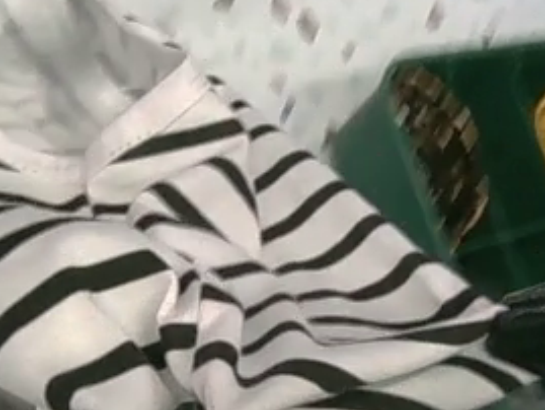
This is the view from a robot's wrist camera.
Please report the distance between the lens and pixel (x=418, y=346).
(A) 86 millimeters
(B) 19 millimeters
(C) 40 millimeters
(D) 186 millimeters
D
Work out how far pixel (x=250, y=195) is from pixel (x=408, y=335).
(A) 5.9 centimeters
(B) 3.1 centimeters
A
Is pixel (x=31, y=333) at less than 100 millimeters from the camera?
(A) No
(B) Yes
A
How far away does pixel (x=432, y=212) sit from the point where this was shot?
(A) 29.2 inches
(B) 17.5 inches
B
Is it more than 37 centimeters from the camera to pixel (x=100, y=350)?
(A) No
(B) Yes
A
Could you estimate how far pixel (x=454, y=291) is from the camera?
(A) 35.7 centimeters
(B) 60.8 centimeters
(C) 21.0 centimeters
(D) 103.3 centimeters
C
